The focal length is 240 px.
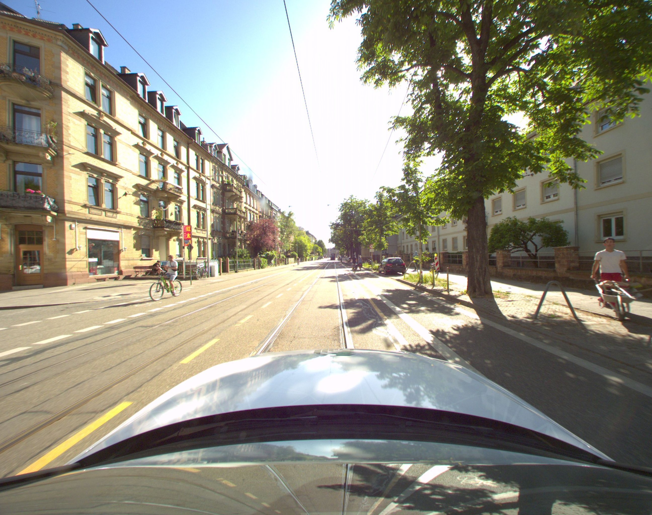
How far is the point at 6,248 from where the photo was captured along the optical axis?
1396 centimetres

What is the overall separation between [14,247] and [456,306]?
23165 millimetres

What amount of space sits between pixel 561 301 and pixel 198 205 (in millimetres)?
33311

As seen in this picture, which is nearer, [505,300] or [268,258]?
[505,300]

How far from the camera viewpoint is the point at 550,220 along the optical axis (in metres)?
17.0

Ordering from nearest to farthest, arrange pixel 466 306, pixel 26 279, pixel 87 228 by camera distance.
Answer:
pixel 466 306 < pixel 26 279 < pixel 87 228

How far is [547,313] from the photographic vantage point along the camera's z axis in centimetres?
587

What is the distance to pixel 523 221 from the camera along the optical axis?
16337mm

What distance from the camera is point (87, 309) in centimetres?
767

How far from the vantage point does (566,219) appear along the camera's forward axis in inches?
626

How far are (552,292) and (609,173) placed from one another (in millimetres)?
11220

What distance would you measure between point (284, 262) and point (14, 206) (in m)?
39.5

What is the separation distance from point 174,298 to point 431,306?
938 centimetres

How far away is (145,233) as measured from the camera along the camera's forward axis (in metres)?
22.1

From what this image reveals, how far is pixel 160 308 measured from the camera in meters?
7.38

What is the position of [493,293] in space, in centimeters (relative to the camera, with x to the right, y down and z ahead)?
(526, 119, 789)

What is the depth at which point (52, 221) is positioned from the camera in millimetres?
14890

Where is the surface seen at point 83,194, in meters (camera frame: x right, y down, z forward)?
(-16.59, -4.10, 16.37)

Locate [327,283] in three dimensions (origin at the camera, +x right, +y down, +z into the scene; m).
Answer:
(-0.16, 1.50, 13.72)

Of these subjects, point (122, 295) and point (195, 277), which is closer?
point (122, 295)

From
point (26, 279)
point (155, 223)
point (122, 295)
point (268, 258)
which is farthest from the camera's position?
point (268, 258)

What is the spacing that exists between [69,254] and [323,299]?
17881mm

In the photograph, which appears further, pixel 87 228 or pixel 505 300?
pixel 87 228
